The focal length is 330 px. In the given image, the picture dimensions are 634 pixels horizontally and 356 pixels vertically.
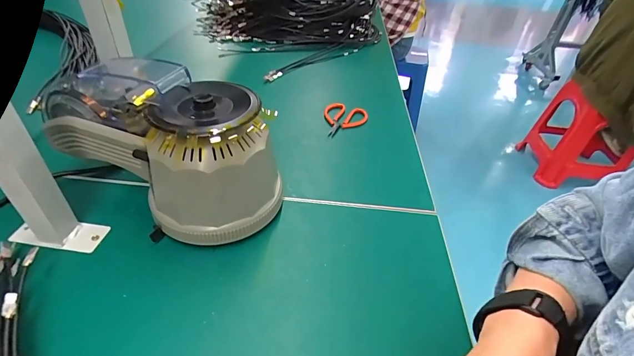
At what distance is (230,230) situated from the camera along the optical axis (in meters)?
0.375

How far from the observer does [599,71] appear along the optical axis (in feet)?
4.953

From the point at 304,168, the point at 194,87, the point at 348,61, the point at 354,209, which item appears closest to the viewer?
the point at 194,87

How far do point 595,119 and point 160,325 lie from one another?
2.051m

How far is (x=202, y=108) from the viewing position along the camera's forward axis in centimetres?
35.4

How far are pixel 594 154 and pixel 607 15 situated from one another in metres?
0.868

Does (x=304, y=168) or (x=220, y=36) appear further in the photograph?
(x=220, y=36)

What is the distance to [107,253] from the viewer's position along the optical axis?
1.224 ft

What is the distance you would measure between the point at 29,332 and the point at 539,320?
42.4 centimetres

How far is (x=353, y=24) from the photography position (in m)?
0.981

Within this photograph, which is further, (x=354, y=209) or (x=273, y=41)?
(x=273, y=41)

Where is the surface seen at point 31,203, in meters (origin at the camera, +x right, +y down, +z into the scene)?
(-0.286, 0.025, 0.333)

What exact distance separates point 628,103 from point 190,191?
1925 mm

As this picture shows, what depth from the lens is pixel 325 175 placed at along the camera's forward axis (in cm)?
51.5

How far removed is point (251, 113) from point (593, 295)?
0.336 m

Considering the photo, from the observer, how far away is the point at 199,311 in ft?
1.083

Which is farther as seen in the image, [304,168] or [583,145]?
[583,145]

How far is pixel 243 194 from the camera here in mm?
397

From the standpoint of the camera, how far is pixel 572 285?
26.4 centimetres

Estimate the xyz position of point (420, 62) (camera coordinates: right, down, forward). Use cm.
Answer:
(52.7, -58.9, 169.6)

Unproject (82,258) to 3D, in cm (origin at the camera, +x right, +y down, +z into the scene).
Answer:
(-25.8, 8.9, 36.7)

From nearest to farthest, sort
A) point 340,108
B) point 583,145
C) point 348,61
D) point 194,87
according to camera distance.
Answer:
1. point 194,87
2. point 340,108
3. point 348,61
4. point 583,145

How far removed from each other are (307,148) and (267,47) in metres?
0.477
